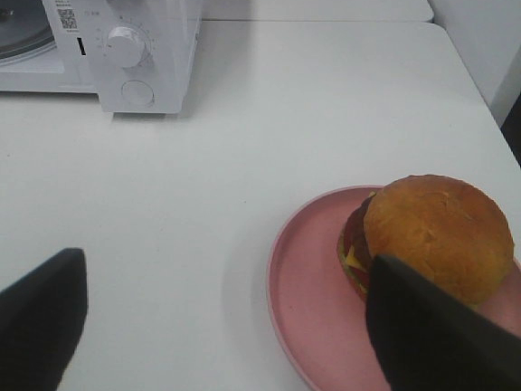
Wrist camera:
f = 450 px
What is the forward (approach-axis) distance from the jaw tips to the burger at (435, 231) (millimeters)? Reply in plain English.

The burger at (435, 231) lies ahead of the gripper tips, along the gripper axis, by 158 mm.

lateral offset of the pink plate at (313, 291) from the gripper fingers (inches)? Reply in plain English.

The lateral offset of the pink plate at (313, 291) from the gripper fingertips is 2.7 in to the right.

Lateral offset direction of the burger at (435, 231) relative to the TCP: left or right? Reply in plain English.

The burger at (435, 231) is positioned to the gripper's right.

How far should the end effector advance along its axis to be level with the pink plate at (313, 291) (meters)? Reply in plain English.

Along the tool axis, the pink plate at (313, 291) sits beyond the tool tip by 0.202 m.

